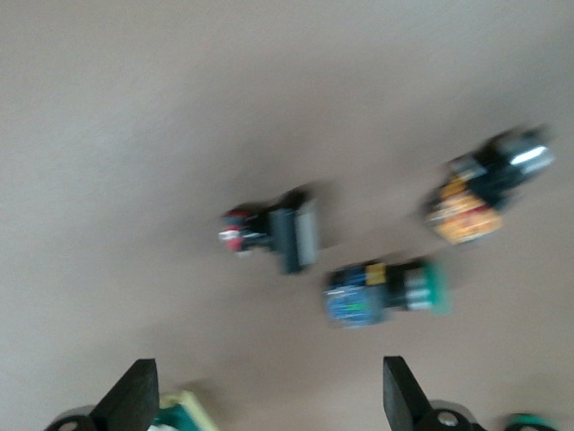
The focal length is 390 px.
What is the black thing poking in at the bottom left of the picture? It is one of the gripper's black fingers.
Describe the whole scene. Several small dark objects with coloured parts lie scattered on a plain pale grey-beige surface, and the picture is blurry. Two black gripper fingers reach in from the bottom edge, with teal items partly visible near them.
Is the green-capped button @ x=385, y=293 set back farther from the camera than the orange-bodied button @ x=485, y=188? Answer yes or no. yes
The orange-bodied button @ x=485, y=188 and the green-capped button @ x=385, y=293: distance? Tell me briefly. roughly 9.3 cm
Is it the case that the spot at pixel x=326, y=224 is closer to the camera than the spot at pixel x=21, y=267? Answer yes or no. yes
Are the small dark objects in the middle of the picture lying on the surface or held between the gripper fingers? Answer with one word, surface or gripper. Surface
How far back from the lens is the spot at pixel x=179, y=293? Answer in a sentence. Its depth is about 32.0 cm.
